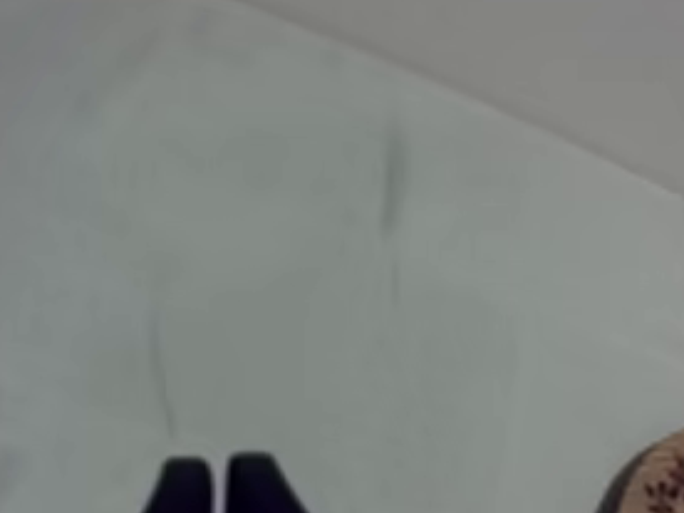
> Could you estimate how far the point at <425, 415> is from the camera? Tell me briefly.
The depth is 42.0 cm.
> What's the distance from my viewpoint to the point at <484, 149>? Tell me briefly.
Roughly 62.9 cm.
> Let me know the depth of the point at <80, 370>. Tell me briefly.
Approximately 37.0 cm.
